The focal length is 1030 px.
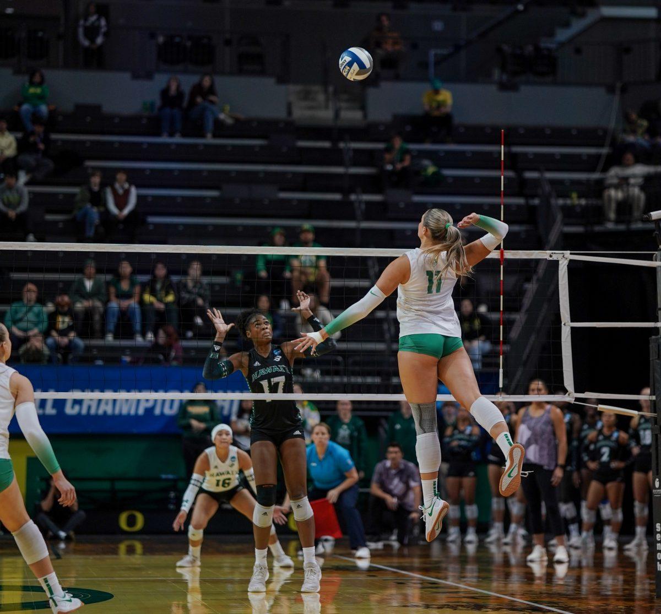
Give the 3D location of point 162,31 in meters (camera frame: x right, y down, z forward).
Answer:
(-3.48, -5.70, 21.39)

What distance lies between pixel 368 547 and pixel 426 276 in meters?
7.26

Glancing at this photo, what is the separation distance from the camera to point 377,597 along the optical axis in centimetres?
875

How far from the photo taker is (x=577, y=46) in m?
23.1

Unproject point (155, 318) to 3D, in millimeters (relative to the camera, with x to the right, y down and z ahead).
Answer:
(-2606, 172, 15359)

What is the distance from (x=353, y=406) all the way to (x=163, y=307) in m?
3.30

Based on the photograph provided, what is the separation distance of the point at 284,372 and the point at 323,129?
1333 cm

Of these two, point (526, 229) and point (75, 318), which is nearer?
point (75, 318)

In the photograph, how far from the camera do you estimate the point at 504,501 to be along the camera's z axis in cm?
1549

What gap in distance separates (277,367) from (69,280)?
8.92m

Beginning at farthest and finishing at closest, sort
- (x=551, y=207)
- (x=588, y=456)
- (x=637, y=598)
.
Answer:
1. (x=551, y=207)
2. (x=588, y=456)
3. (x=637, y=598)

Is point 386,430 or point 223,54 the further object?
point 223,54

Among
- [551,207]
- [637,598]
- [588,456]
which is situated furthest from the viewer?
[551,207]

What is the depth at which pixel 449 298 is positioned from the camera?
7.46m

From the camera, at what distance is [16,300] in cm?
1557

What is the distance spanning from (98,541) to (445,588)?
6.49m

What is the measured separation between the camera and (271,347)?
29.7 ft

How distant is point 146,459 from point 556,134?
1121 centimetres

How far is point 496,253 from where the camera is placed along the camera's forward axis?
29.3 ft

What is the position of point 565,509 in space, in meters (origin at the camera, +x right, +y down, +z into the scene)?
(3.38, 2.92, 14.89)

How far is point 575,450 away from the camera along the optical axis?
1496cm

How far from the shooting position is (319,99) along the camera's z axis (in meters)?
22.5

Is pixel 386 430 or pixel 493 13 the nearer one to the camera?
pixel 386 430
